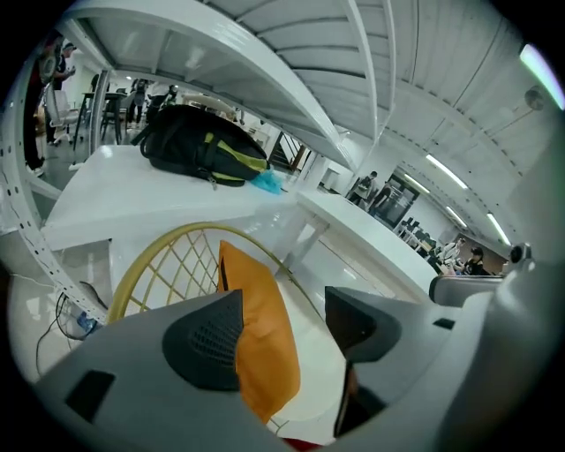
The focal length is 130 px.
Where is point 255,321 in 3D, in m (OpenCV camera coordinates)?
(-0.049, 0.165, 0.195)

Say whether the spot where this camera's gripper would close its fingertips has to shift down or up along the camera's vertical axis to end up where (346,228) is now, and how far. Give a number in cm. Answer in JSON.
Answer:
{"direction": "up", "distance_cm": 4.6}

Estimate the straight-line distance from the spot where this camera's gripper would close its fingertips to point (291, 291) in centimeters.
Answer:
37.8

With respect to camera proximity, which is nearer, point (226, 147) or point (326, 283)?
point (226, 147)

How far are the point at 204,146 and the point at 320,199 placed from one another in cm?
39.1

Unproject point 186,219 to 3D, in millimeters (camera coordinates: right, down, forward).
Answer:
(-232, -14, 276)

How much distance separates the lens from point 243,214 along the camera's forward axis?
1.390ft

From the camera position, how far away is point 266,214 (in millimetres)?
522

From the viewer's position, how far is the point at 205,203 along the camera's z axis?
311mm

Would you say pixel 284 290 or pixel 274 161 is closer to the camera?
pixel 284 290

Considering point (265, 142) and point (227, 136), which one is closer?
point (227, 136)

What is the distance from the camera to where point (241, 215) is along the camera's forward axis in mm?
423

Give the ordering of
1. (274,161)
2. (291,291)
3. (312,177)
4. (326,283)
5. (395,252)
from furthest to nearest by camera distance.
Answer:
(274,161), (312,177), (326,283), (291,291), (395,252)

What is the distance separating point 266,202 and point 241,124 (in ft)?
11.887

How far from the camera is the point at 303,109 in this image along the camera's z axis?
31.2 centimetres

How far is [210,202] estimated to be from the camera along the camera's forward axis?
32.5cm

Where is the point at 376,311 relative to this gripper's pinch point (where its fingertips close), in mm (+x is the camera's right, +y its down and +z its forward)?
(31, -17, -66)

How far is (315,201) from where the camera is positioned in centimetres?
35.9

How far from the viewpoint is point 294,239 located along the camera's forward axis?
1.459 ft

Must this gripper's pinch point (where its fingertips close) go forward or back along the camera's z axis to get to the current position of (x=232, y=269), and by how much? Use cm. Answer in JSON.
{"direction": "forward", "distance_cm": 14.8}

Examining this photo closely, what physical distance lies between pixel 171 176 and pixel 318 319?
2.205 feet

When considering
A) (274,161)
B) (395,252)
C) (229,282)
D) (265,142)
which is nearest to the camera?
(229,282)

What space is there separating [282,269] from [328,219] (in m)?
0.270

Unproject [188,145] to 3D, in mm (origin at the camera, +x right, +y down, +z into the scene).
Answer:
(-268, -224, 292)

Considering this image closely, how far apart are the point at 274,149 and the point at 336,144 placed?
325.3cm

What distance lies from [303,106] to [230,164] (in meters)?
0.279

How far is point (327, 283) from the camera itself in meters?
1.224
